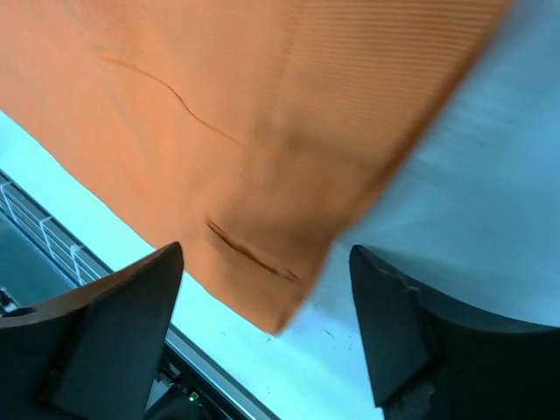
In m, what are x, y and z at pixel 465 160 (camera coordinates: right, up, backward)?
(0.059, 0.017, -0.108)

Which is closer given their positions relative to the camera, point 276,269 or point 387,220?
point 387,220

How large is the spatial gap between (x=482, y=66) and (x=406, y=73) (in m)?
0.02

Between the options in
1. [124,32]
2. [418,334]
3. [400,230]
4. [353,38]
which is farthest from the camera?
[124,32]

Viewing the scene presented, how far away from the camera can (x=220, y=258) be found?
20.5cm

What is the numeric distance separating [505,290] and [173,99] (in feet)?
0.53

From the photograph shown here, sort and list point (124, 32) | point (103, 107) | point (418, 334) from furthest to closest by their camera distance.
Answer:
point (103, 107) → point (124, 32) → point (418, 334)

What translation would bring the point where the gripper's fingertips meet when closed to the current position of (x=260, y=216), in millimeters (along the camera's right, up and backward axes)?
(-3, 16, -19)

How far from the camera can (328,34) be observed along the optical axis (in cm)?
11.4

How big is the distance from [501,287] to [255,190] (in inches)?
4.15

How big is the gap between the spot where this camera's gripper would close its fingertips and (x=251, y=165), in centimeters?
4.0

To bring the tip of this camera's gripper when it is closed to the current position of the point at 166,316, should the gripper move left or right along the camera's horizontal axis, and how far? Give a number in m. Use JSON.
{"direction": "left", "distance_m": 0.038}

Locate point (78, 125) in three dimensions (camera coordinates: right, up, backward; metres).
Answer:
(-0.140, 0.062, -0.235)

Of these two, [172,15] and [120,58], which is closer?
[172,15]

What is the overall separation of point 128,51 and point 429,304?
174mm

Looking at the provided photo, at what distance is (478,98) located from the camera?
9.9 cm

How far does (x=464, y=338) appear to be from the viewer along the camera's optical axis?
63 mm

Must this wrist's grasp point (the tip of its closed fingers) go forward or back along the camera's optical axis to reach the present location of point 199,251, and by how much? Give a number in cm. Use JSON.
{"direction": "forward", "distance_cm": 6.6}

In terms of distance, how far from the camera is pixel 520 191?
103 mm

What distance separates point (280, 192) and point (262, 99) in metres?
0.04

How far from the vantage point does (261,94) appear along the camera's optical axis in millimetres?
135

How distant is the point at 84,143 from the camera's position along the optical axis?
9.53 inches

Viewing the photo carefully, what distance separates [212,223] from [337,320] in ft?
0.28

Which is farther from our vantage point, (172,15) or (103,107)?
(103,107)

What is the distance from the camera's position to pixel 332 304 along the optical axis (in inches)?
6.91

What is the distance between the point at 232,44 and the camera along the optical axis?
13.3cm

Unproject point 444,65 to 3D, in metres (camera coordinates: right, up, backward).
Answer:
(0.049, 0.044, -0.100)
